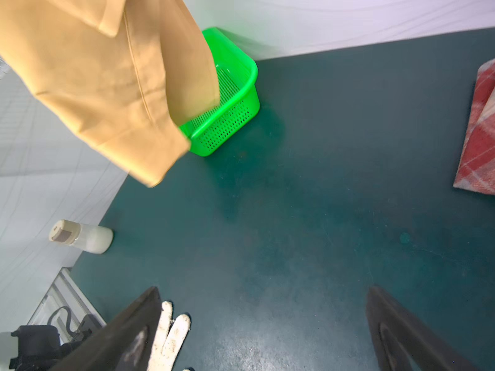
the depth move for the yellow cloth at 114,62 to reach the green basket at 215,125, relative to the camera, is farther
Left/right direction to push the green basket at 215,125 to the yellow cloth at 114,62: left.
